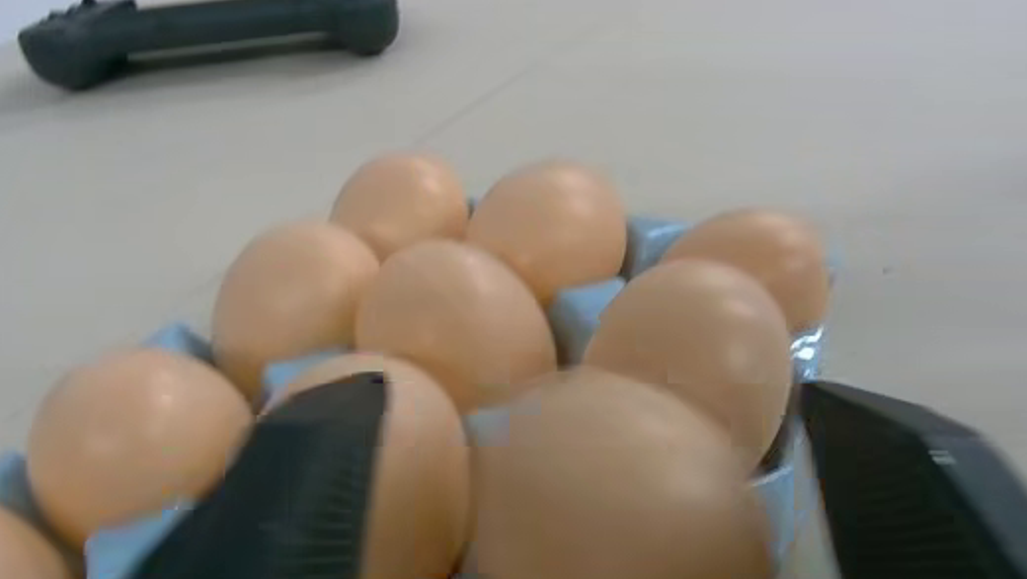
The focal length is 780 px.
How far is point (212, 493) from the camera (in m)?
0.07
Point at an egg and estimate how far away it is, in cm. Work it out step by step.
Pixel: (289, 297)
Edges: (211, 345), (370, 250)
Size in the image = √((370 - 211)² + (345 - 250)²) = 185 px
Actual size ≈ 4.5 cm
Distance from the camera = focal length · actual size / size in the image = 780 · 4.5 / 185 = 19.0 cm
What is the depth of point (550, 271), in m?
0.20
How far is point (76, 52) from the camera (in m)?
0.45
